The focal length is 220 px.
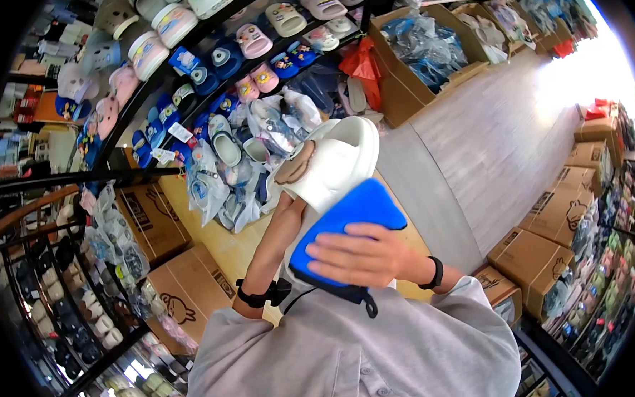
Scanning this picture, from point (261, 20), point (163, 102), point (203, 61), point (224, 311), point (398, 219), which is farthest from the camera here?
point (261, 20)

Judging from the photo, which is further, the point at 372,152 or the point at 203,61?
the point at 203,61

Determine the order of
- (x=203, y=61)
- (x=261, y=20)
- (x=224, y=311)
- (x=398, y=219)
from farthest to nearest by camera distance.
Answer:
1. (x=261, y=20)
2. (x=203, y=61)
3. (x=224, y=311)
4. (x=398, y=219)

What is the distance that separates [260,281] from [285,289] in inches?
2.68

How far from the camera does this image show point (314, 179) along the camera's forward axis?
0.859ft

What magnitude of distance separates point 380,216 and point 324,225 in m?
0.067

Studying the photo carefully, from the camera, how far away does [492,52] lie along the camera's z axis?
792 millimetres

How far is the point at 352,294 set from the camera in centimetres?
25.8

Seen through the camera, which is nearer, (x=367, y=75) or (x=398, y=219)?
(x=398, y=219)

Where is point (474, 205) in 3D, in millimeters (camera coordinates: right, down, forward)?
(1347, 64, 1533)

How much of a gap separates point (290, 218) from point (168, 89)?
0.747 m

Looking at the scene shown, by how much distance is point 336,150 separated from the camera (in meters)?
0.264

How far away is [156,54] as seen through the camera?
0.278m

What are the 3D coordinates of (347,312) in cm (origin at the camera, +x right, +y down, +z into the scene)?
(5.0, 18.9, 32.7)

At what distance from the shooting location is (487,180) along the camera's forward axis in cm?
150.7

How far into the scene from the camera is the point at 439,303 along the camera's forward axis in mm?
364

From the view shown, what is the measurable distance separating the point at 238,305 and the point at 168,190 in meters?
1.775

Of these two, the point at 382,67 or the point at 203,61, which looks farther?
the point at 382,67

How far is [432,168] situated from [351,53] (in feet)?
3.450

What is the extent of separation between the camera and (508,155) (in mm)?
1483

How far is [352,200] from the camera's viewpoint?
0.809ft

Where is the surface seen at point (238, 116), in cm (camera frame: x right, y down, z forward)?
(-30.2, -31.6, 76.4)

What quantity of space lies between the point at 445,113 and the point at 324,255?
1696 millimetres
